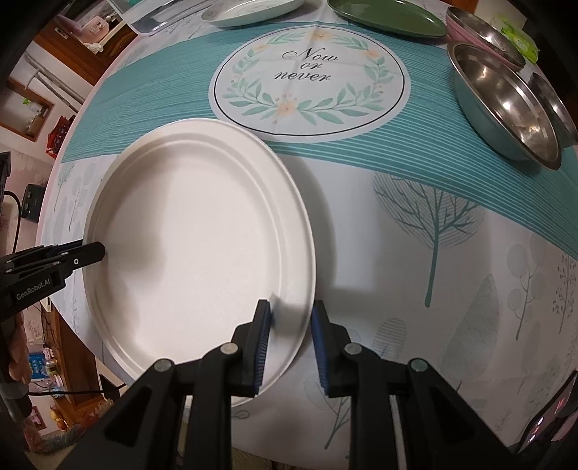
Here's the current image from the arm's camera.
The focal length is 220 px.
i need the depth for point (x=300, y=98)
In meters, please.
around 0.16 m

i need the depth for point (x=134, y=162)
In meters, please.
around 0.15 m

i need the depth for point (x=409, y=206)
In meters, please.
around 0.14 m

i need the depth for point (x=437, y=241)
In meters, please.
around 0.13 m

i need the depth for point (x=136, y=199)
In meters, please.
around 0.16 m

